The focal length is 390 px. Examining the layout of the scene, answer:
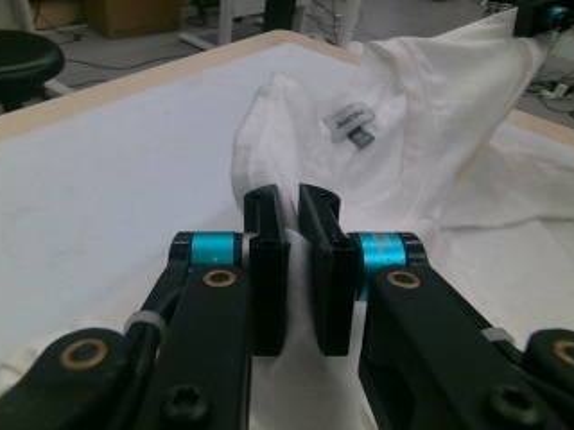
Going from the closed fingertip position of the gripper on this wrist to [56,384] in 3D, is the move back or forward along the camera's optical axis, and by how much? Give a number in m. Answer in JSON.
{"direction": "back", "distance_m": 0.066}

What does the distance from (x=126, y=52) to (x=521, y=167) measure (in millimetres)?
2220

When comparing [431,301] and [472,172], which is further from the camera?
[472,172]

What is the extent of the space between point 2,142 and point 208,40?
7.537 feet

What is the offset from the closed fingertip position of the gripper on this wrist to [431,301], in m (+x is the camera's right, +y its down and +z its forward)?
(0.025, 0.007, -0.045)

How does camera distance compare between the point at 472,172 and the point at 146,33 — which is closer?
the point at 472,172

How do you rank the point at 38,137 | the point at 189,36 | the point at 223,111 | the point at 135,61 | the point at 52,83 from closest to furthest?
the point at 38,137
the point at 223,111
the point at 52,83
the point at 135,61
the point at 189,36

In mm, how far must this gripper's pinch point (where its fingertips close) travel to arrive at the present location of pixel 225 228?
167

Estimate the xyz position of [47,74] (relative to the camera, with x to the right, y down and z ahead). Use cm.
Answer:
(-62.5, -36.8, 95.9)

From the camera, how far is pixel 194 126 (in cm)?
37.3

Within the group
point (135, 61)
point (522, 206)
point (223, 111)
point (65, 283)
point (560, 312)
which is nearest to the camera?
point (65, 283)

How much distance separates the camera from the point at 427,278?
77 millimetres

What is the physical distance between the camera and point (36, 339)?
188 millimetres

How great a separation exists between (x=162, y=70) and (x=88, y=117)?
0.175m

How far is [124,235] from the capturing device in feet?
0.831

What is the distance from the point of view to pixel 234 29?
229.2 centimetres

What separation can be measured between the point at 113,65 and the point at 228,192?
202.5 centimetres

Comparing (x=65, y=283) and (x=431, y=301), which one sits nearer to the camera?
(x=431, y=301)

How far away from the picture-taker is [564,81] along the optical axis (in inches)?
108.24

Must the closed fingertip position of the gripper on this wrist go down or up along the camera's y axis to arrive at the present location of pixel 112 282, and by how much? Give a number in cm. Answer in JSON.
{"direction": "down", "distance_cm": 3.3}

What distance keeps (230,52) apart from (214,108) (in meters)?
0.230

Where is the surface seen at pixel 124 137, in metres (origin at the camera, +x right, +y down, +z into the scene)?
(-0.147, -0.070, 0.339)

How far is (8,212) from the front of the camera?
0.250 metres

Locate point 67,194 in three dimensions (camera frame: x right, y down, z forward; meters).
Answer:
(-0.162, -0.015, 0.273)

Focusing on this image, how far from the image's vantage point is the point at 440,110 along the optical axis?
0.769 ft

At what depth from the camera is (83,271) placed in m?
0.226

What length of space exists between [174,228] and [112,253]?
4.5 cm
